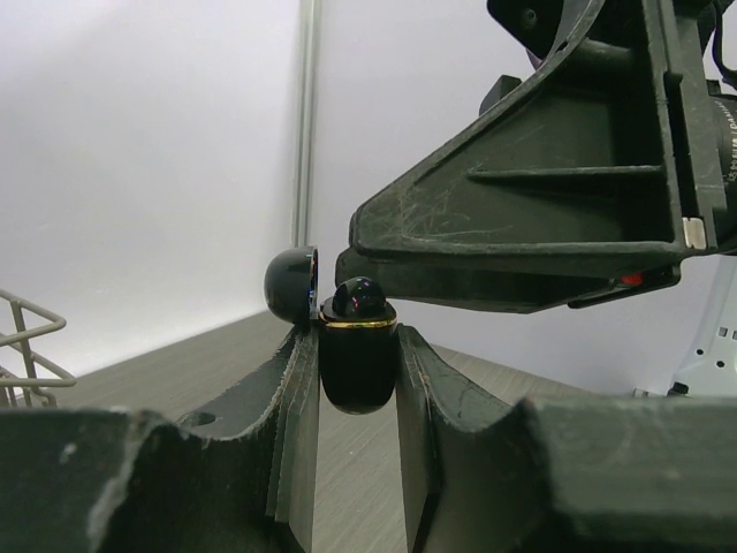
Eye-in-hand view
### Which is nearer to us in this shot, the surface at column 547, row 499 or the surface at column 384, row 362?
the surface at column 547, row 499

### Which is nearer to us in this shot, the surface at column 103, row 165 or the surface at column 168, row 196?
the surface at column 103, row 165

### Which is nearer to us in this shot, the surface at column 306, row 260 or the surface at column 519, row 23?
the surface at column 306, row 260

